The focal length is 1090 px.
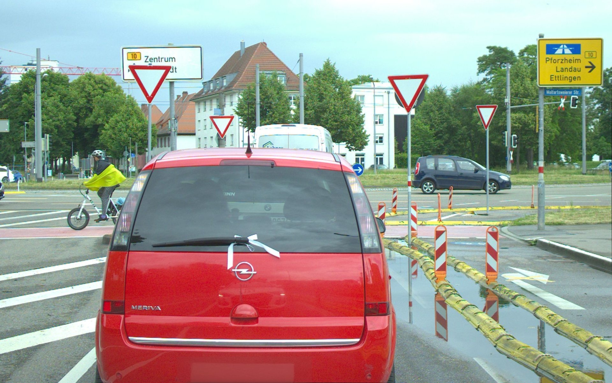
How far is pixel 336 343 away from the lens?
564 cm

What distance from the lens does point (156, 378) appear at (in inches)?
220

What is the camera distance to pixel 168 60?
24.8 meters

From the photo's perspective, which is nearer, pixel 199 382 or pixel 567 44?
pixel 199 382

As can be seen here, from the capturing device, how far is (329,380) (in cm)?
559

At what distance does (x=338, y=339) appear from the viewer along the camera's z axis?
5.64m

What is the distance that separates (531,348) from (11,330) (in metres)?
4.71

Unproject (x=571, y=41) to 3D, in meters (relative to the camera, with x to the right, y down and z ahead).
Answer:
(6.09, -3.32, 24.89)

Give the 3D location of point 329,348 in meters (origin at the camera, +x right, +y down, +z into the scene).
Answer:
(0.13, 0.82, 5.64)

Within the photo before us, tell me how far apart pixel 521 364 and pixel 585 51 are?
17511 millimetres

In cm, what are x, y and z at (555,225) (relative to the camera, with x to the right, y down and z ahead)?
(623, 93, 2702)

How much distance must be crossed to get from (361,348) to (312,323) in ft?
0.96

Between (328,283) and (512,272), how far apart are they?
10.7 meters

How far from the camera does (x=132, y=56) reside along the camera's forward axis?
2465 cm

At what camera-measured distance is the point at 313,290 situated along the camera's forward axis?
5.61m

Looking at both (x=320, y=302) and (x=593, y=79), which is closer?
(x=320, y=302)

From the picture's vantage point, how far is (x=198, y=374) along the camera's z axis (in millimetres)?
5519

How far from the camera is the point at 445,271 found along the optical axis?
13.8m

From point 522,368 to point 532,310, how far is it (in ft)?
9.99

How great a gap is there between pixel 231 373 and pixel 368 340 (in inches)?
28.8

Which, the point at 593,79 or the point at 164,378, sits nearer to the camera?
the point at 164,378
